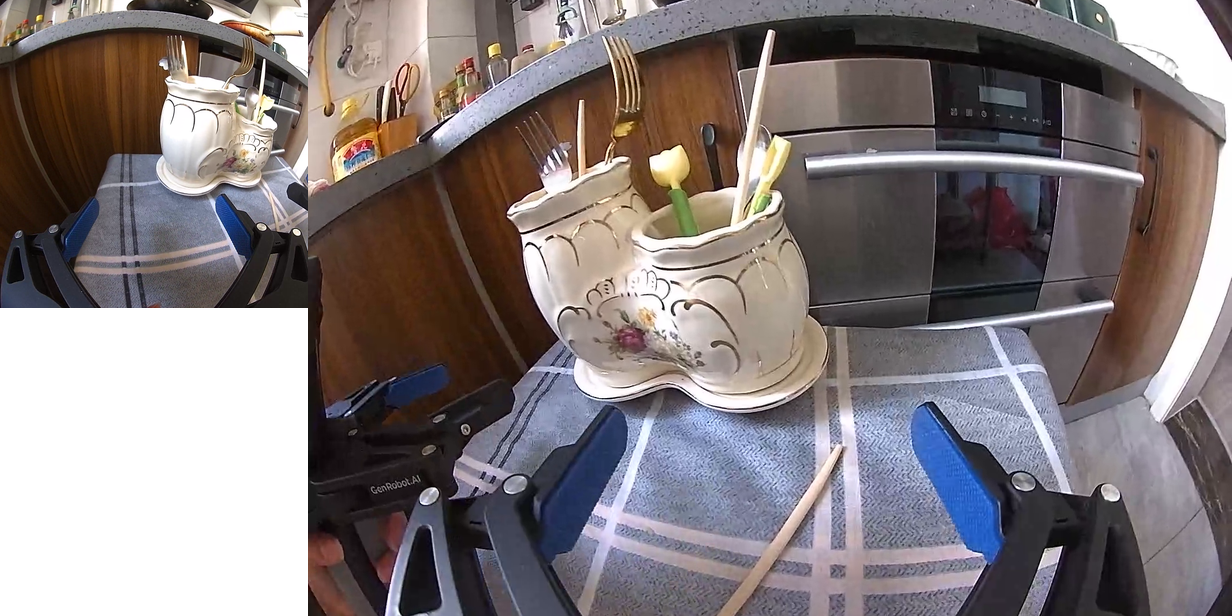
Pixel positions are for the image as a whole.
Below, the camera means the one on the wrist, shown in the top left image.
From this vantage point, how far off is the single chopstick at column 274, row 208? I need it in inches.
It's about 6.6 inches away.
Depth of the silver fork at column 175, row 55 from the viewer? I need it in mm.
The camera is 144 millimeters from the silver fork at column 175, row 55.
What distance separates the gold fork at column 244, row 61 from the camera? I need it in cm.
I'd say 12.7 centimeters.
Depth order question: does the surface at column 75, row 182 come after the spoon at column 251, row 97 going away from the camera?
yes
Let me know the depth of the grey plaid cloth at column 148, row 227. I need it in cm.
It's roughly 16.4 centimeters from the lens.
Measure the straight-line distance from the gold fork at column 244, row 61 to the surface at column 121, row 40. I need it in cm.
~24.5 centimeters
